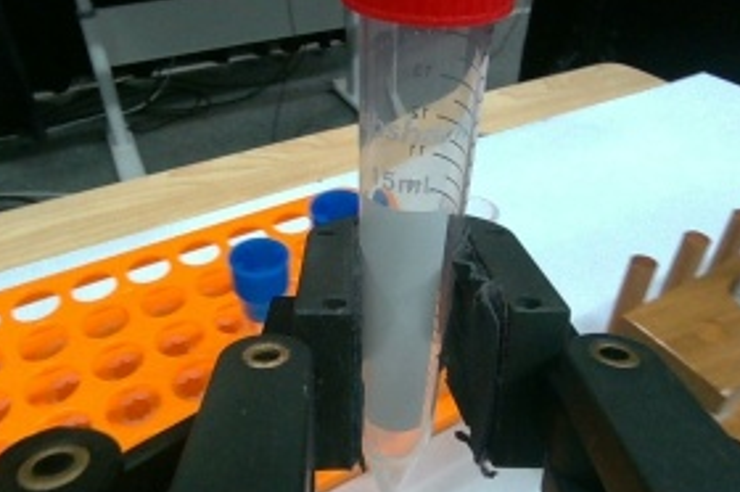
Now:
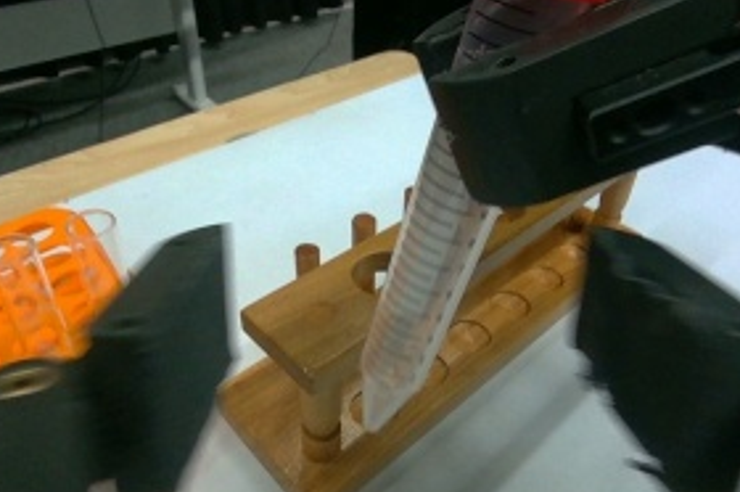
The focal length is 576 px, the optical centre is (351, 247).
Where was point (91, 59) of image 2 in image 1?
[260, 48]
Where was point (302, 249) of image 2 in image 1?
[638, 260]
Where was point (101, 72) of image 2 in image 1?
[267, 61]
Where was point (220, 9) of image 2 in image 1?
hidden
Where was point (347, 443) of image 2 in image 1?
hidden
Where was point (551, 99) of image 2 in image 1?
moved
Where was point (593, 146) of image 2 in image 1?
moved
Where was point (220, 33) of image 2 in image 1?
hidden
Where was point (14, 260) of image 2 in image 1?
hidden
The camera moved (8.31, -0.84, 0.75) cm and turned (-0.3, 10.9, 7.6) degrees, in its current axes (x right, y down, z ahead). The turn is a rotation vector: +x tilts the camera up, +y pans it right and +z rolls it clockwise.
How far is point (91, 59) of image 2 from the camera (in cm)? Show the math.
In image 1: (260, 48)
Lens distortion: small
With the camera's turn undone = (260, 48) rotated by (0.3, -10.9, -7.6) degrees = (115, 56)
Parallax in x = 115 - 91 = 24 px
Pixels from centre = 115 - 351 = -236 px
Depth = (focal length * move right - pixels from centre * move ahead) / parallax = (576 * 8.31 - (-236) * 0.75) / 24 = (4786.56 - (-177)) / 24 = 4963.56 / 24 = 206.8 cm
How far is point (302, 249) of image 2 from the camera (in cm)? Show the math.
In image 1: (638, 260)
Lens distortion: small
With the camera's turn undone = (638, 260) rotated by (0.3, -10.9, -7.6) degrees = (511, 228)
Parallax in x = 511 - 302 = 209 px
Pixels from centre = 511 - 351 = 160 px
Depth = (focal length * move right - pixels from centre * move ahead) / parallax = (576 * 8.31 - 160 * 0.75) / 209 = (4786.56 - 120) / 209 = 4666.56 / 209 = 22.3 cm
